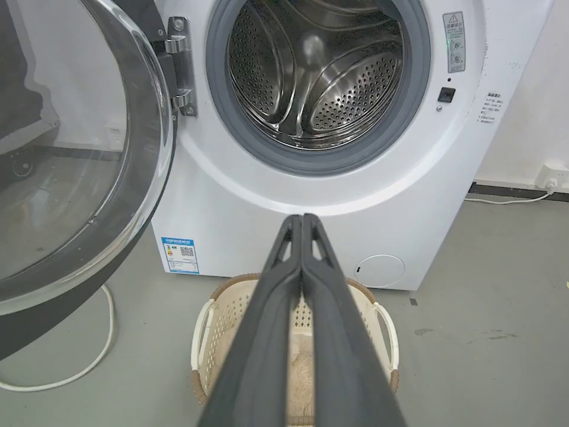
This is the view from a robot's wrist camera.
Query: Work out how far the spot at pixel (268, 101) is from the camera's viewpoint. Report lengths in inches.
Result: about 32 inches
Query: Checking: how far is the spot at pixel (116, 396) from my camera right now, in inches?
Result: about 21 inches
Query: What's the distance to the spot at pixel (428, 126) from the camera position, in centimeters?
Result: about 46 centimeters
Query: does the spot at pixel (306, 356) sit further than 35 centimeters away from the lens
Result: yes
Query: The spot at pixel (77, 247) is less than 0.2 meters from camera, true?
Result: no
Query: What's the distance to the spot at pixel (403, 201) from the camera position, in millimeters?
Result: about 529 millimeters
